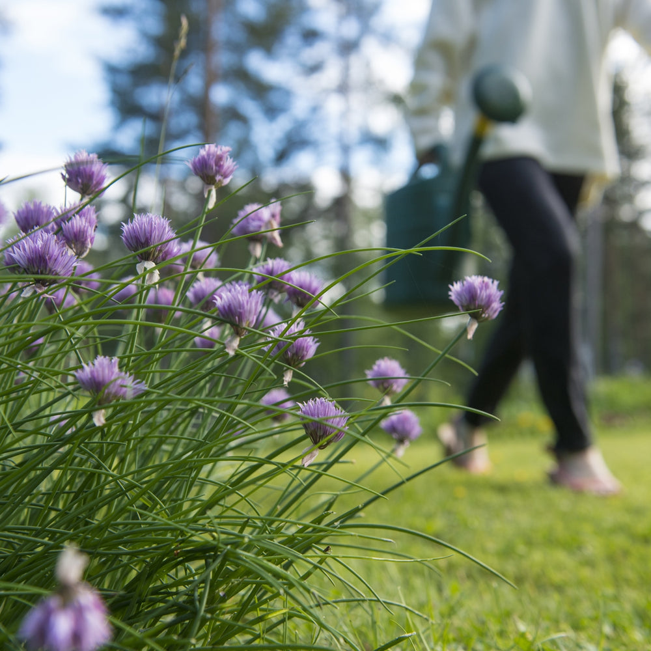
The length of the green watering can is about two feet.
